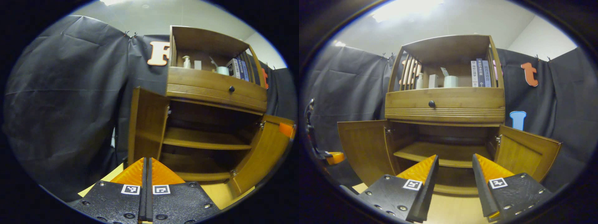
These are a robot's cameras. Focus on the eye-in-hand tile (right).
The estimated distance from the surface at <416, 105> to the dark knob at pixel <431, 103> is 3.0 inches.
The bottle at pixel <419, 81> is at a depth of 25.1 inches.
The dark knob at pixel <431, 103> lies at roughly 14.9 inches from the camera.
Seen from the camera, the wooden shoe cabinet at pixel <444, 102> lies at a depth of 14.9 inches.
